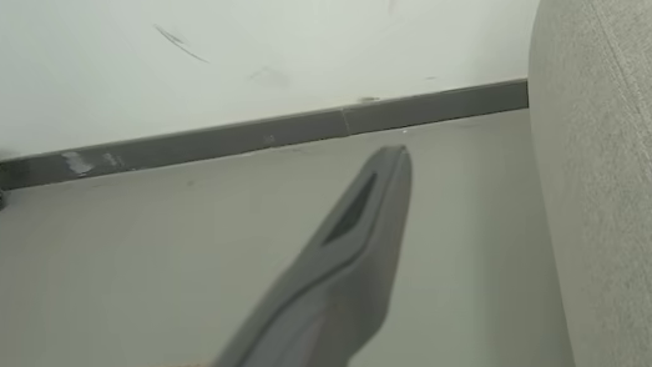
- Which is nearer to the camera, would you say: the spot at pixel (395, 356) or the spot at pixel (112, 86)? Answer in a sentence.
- Of the spot at pixel (395, 356) and the spot at pixel (112, 86), the shallower in depth is the spot at pixel (395, 356).
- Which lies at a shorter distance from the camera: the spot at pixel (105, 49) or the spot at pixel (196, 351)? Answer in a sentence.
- Between the spot at pixel (105, 49) and the spot at pixel (196, 351), the lens is nearest to the spot at pixel (196, 351).
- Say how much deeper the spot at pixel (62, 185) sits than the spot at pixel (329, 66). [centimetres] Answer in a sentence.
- Behind the spot at pixel (329, 66), at a greater camera distance, sits the spot at pixel (62, 185), by 15.7 cm.
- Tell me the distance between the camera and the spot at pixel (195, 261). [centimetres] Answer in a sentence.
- From the viewpoint of this photo, the spot at pixel (195, 261) is 76.0 cm away.
